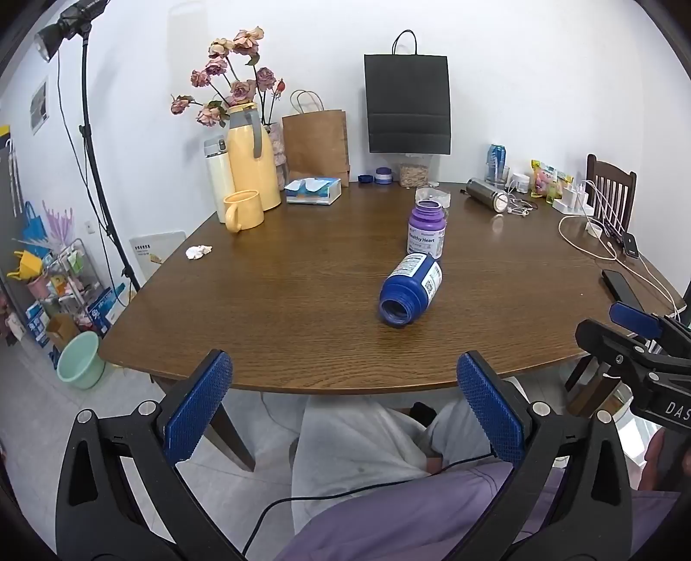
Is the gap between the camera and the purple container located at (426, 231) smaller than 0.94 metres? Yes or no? Yes.
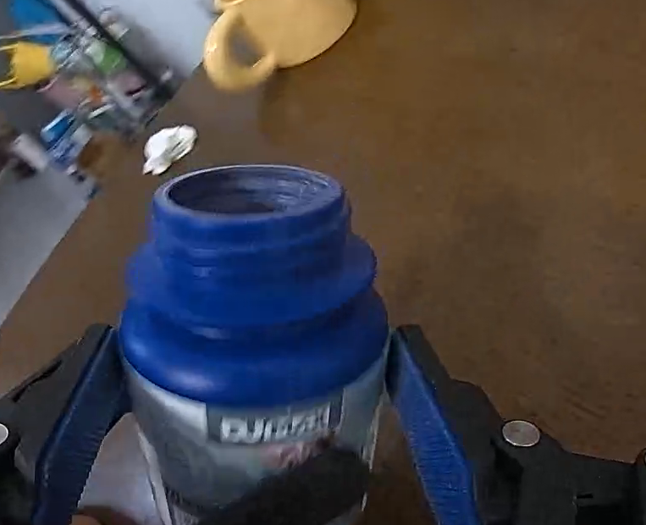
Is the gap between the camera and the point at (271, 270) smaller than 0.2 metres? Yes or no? Yes.
